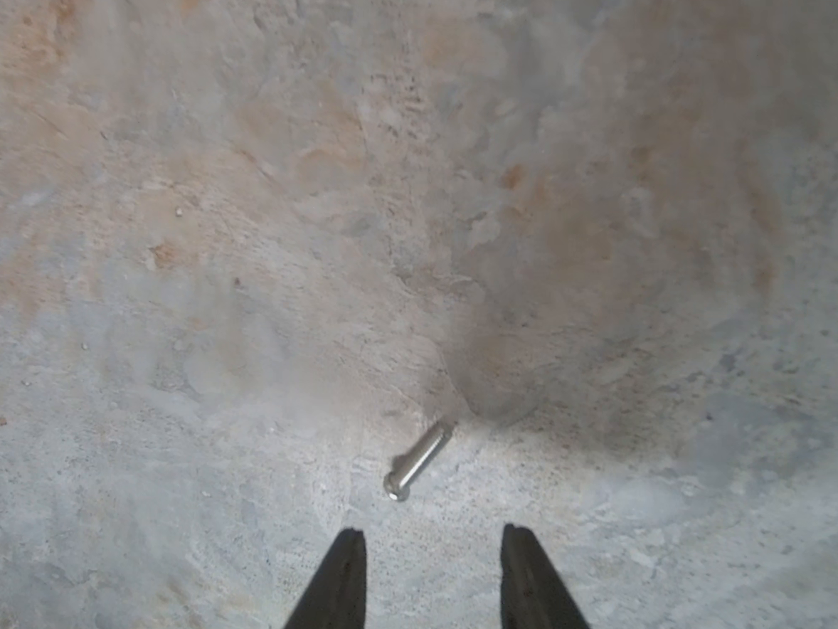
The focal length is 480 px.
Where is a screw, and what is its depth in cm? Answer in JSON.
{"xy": [408, 466], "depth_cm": 12.8}
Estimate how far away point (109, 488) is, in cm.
15.5
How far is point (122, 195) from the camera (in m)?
0.129
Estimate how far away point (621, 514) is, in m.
0.118
